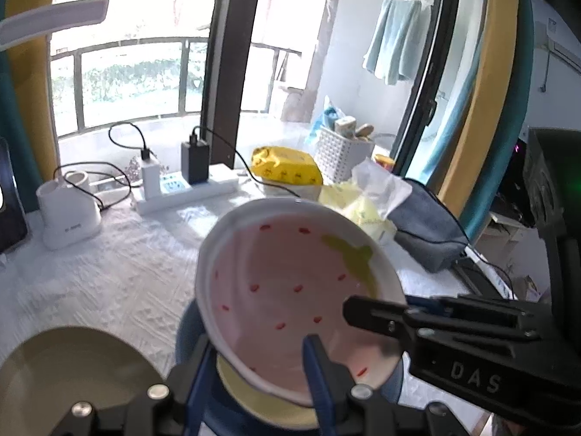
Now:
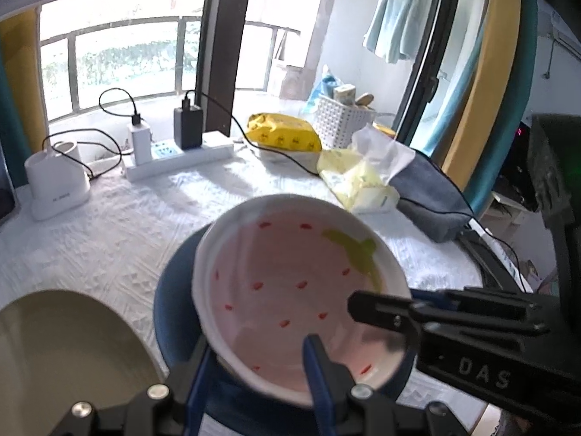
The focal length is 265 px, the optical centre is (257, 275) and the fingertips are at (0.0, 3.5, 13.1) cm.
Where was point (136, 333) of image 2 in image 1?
[153, 365]
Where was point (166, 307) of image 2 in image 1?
[179, 339]
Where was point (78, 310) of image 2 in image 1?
[97, 345]
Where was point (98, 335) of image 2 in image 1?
[118, 368]
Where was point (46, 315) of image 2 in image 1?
[67, 348]
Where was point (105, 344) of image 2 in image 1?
[124, 376]
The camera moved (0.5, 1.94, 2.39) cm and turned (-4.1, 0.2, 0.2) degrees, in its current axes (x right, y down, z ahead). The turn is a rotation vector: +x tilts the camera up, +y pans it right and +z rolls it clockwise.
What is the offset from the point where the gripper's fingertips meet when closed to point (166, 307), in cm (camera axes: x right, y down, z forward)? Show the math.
Same point in image 1: (179, 339)
Lens distortion: too large to triangulate
Depth by eye ≈ 14.2 cm
Right of the camera ≈ -5.1 cm
Down from the camera ≈ 1.8 cm
Offset = (right, down, depth) - fingertips = (-5.1, 1.8, 14.2) - (0.0, 3.5, 13.1) = (-5.1, -1.7, 1.1) cm
Between the fingers? no
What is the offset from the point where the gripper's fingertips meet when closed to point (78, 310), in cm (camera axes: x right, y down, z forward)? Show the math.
Same point in image 1: (97, 345)
Lens distortion: too large to triangulate
Depth by eye ≈ 17.0 cm
Right of the camera ≈ -13.8 cm
Down from the camera ≈ 2.7 cm
Offset = (right, down, depth) - fingertips = (-13.8, 2.7, 17.0) - (0.0, 3.5, 13.1) = (-13.8, -0.8, 3.9) cm
Between the fingers? no
